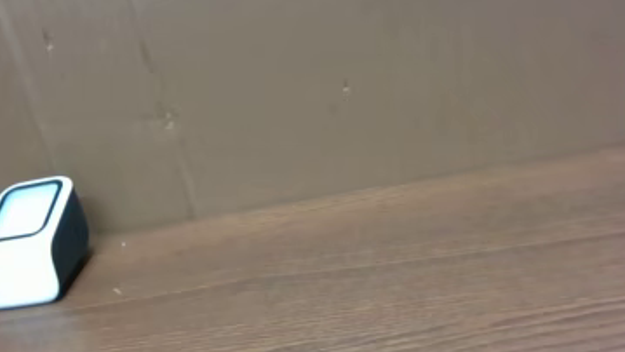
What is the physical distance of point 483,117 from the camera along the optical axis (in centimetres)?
60.2

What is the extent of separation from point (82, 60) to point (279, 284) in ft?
1.04

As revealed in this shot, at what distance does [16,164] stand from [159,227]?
18.1 centimetres

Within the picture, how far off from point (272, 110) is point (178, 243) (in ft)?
0.57

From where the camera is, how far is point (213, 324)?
0.44 meters

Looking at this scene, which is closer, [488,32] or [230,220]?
[488,32]

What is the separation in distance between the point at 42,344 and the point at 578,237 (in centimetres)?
45.3

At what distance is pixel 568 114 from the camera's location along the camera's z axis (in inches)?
23.60

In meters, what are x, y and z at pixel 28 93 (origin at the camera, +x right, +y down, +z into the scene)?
(-0.309, -0.090, 0.594)

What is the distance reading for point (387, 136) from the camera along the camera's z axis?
610 millimetres

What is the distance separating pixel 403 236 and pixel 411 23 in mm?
207

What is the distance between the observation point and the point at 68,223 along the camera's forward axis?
55.6 cm

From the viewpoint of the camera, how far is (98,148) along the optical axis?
0.62 m

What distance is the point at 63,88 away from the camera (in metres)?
0.59

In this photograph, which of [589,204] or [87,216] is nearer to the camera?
[589,204]

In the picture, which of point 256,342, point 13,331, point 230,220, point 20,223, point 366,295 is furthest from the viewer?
point 230,220

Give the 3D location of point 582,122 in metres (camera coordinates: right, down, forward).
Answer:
(0.271, -0.052, 0.603)

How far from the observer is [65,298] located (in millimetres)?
525

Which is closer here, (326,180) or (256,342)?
(256,342)

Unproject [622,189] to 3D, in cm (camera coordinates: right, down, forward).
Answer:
(27.5, 1.3, 53.0)

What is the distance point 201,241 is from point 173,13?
23.3cm

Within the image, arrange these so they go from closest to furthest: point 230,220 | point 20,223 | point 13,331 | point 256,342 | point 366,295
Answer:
point 256,342 → point 366,295 → point 13,331 → point 20,223 → point 230,220

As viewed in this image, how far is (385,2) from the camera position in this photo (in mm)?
560
